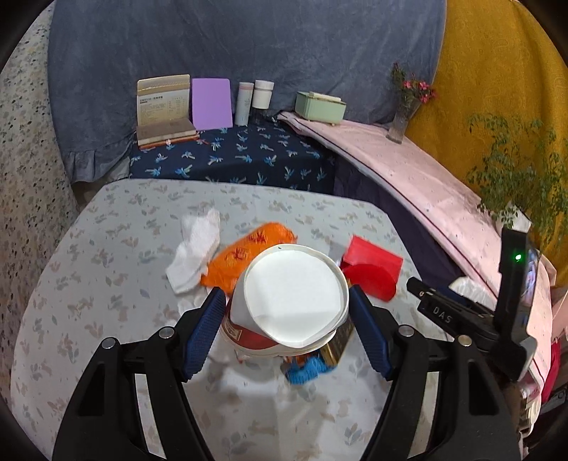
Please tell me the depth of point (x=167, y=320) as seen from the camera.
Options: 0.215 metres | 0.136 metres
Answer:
0.215 metres
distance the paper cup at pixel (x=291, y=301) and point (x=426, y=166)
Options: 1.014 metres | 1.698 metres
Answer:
1.014 metres
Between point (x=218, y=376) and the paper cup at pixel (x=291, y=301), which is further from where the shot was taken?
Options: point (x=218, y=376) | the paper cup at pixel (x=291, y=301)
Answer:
point (x=218, y=376)
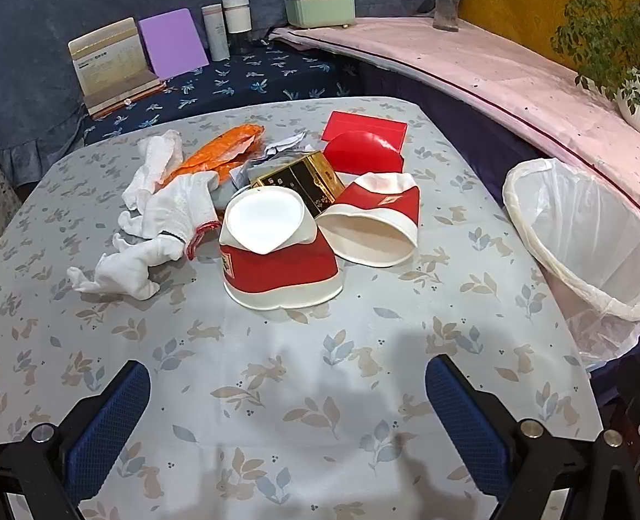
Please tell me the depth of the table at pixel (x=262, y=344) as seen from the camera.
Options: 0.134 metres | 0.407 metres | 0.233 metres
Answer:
0.233 metres
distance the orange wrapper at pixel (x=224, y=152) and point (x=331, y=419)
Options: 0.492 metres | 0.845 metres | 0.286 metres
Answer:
0.286 metres
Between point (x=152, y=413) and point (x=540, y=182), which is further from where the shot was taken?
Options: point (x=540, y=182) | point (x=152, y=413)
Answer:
point (x=540, y=182)
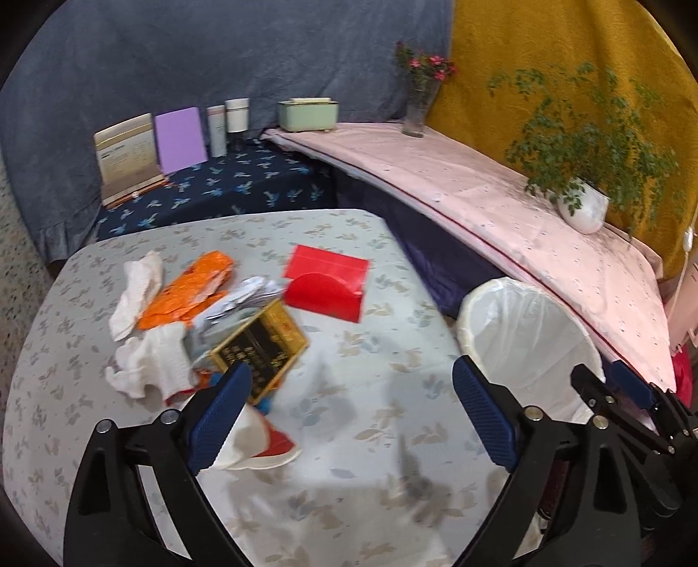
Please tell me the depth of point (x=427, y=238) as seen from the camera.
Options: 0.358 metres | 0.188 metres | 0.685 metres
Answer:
0.685 metres
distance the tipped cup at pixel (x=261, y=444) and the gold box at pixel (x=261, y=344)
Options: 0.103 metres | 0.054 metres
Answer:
0.103 metres
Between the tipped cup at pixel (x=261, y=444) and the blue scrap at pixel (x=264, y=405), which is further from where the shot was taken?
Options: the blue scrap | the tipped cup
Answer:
the blue scrap
